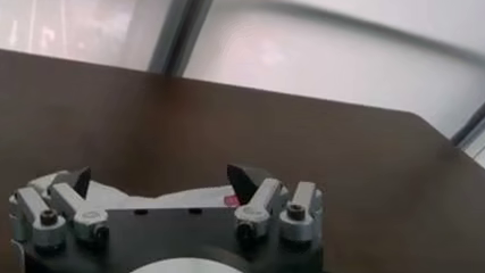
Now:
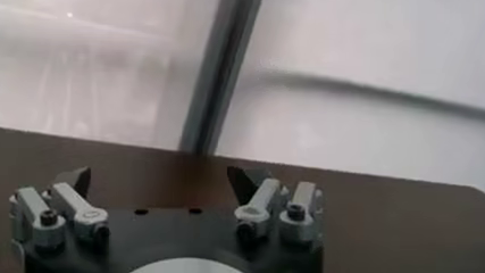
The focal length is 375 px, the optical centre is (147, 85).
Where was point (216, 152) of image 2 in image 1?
[186, 73]
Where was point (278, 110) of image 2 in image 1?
[251, 33]
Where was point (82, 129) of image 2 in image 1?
[50, 40]
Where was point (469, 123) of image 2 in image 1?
[426, 56]
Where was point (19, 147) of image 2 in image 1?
out of view
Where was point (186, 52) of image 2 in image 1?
out of view
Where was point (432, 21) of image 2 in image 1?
out of view
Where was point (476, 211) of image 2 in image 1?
[414, 138]
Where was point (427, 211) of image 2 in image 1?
[373, 137]
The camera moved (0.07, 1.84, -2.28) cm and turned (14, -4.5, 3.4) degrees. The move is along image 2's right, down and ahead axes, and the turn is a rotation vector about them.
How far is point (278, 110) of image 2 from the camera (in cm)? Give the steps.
Same point in image 1: (251, 33)
Lens distortion: small
Corrected for the turn = (251, 33) rotated by (-14, 4.5, -3.4) degrees = (282, 118)
Shift in y = 118 - 110 = 8 px, too small to triangulate
Estimated depth ≈ 97.3 cm
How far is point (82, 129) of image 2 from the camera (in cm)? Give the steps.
Same point in image 1: (50, 40)
Lens distortion: small
Corrected for the turn = (50, 40) rotated by (-14, 4.5, -3.4) degrees = (81, 137)
Shift in y = 137 - 129 = 8 px, too small to triangulate
Estimated depth ≈ 89.3 cm
